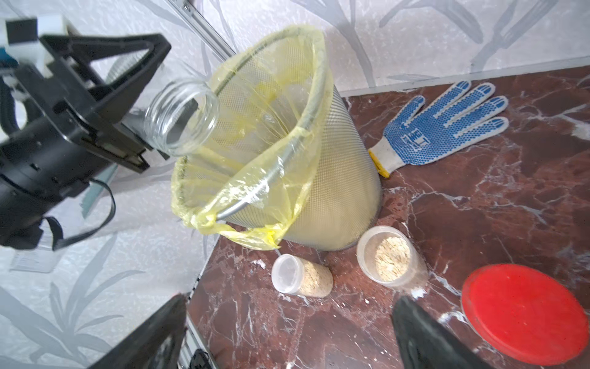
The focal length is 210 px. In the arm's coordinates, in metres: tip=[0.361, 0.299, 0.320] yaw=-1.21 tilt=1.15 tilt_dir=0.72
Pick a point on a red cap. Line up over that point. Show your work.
Red cap: at (524, 313)
Spot straight below the gripper: (418, 321)
Gap right in the picture: about 0.098 m
Gap up in the picture: about 0.002 m
Picture right, in the arm's axes = (cos(yaw), sin(yaw)) = (cos(-1.21), sin(-1.21)) = (0.353, -0.936)
Picture up, in the arm's axes = (-sin(yaw), cos(yaw)) = (0.936, 0.353)
Move = gap right * picture right + gap up * picture up = 0.098 * (0.353, -0.936) + 0.002 * (0.936, 0.353) = (0.036, -0.091) m
New position = tip + move = (0.361, 0.299) + (0.036, -0.091) = (0.397, 0.208) m
Length of the move = sqrt(0.036^2 + (-0.091)^2) = 0.098 m
Lined up to begin with (within 0.02 m)? 0.098 >= 0.02, so no
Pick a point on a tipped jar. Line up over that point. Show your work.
Tipped jar: at (182, 118)
Spot straight below the gripper: (418, 321)
Gap right in the picture: about -0.099 m
Gap up in the picture: about 0.148 m
Picture right, in the arm's axes = (cos(yaw), sin(yaw)) = (cos(-1.21), sin(-1.21)) = (0.353, -0.936)
Picture up, in the arm's axes = (-sin(yaw), cos(yaw)) = (0.936, 0.353)
Move = gap right * picture right + gap up * picture up = -0.099 * (0.353, -0.936) + 0.148 * (0.936, 0.353) = (0.104, 0.145) m
New position = tip + move = (0.361, 0.299) + (0.104, 0.145) = (0.465, 0.444) m
Length of the move = sqrt(0.104^2 + 0.145^2) = 0.178 m
Lined up to begin with (within 0.02 m)? 0.178 >= 0.02, so no
